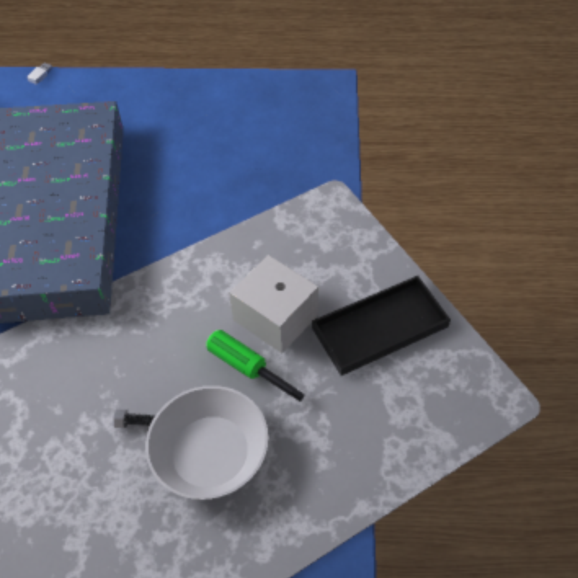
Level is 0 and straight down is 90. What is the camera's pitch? 54°
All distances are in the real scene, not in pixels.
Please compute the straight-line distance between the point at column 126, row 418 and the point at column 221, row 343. 4.1 inches
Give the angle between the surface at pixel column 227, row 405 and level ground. 53°
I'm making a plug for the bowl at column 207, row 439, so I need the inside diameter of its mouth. 3.8 inches
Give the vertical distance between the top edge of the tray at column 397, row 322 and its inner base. 0.4 inches
